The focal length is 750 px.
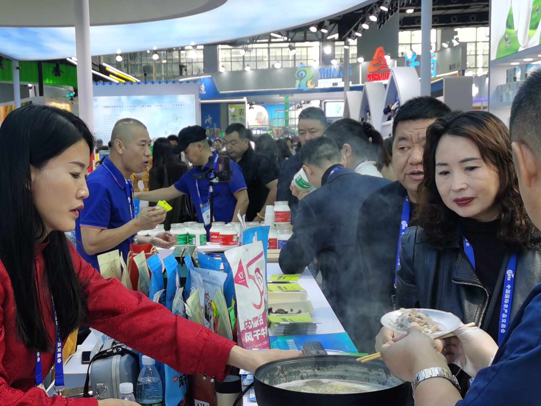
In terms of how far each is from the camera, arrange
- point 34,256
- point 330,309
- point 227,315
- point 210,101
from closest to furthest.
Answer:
point 34,256 < point 227,315 < point 330,309 < point 210,101

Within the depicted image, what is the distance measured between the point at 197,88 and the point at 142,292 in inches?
466

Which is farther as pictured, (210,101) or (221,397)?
(210,101)

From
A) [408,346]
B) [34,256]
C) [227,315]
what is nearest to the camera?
[408,346]

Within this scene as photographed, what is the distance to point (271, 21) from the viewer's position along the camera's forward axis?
499 inches

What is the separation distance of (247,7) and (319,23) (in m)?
15.5

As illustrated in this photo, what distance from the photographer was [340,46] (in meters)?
32.9

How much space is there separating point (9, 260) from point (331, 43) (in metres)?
31.9

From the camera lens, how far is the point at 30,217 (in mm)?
1882

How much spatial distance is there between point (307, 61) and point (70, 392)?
113 feet

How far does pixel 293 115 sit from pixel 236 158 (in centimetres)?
1775

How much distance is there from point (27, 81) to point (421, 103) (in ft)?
99.6

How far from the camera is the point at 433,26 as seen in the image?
98.9 ft

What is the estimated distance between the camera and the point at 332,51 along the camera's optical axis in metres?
32.8

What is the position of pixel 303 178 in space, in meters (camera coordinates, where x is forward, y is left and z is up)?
(6.03, -0.25, 0.19)

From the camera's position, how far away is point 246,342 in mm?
2075

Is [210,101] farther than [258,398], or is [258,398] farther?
[210,101]

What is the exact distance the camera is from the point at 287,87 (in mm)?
26052

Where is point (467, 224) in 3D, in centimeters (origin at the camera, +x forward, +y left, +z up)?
(247, -63, -7)

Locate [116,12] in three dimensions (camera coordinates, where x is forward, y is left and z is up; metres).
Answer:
(6.21, 1.26, 1.55)

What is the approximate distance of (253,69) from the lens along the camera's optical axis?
33309 mm

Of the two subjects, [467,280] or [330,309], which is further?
[330,309]

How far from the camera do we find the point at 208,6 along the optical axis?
5.86 meters
